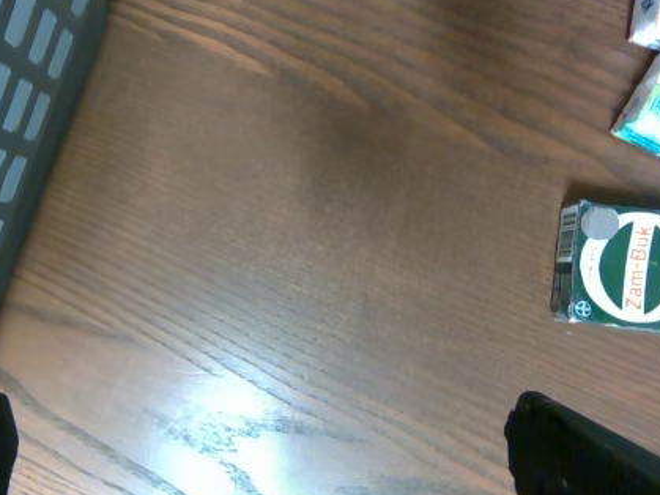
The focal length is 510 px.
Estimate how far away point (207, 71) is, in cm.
31.6
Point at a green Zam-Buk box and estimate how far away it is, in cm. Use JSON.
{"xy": [632, 251], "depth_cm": 25.6}
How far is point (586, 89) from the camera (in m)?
0.286
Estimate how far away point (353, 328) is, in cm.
29.6
